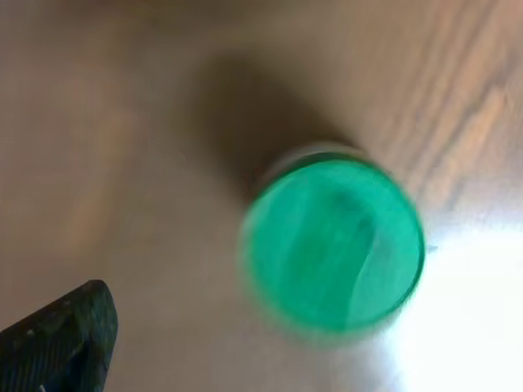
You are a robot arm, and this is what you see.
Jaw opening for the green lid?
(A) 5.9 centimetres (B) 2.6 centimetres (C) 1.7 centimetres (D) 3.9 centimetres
A
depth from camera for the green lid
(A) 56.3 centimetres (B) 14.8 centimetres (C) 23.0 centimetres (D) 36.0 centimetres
B
